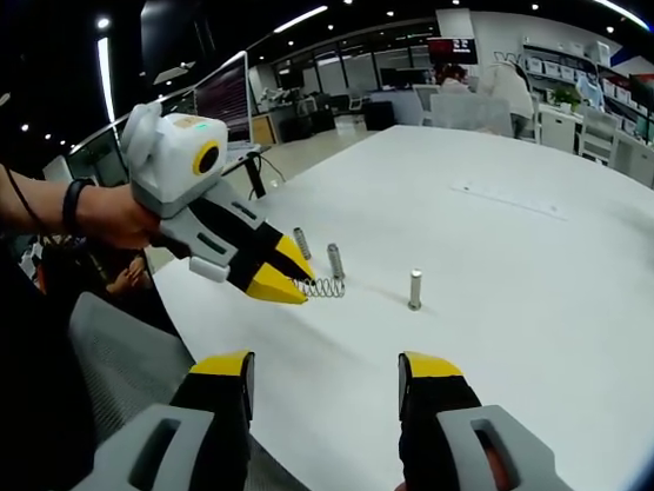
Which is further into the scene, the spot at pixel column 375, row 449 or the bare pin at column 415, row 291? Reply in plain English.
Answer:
Between the spot at pixel column 375, row 449 and the bare pin at column 415, row 291, the more distant from the lens is the bare pin at column 415, row 291.
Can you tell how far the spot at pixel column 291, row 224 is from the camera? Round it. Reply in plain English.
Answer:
The spot at pixel column 291, row 224 appears at a camera distance of 0.52 metres.
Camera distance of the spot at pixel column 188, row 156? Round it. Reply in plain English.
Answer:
In camera coordinates, the spot at pixel column 188, row 156 has a depth of 0.14 metres.
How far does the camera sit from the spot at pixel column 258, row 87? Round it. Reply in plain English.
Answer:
Measured from the camera, the spot at pixel column 258, row 87 is 5.02 metres away.
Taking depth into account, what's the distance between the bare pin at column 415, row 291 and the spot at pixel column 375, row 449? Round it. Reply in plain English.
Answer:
Going straight from the bare pin at column 415, row 291 to the spot at pixel column 375, row 449 covers 0.18 metres.
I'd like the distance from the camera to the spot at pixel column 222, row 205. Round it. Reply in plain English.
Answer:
Looking through the camera, the spot at pixel column 222, row 205 is about 0.20 metres away.
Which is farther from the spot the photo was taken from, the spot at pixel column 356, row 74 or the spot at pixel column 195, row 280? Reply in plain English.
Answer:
Looking at the spot at pixel column 356, row 74 and the spot at pixel column 195, row 280, the one further back is the spot at pixel column 356, row 74.
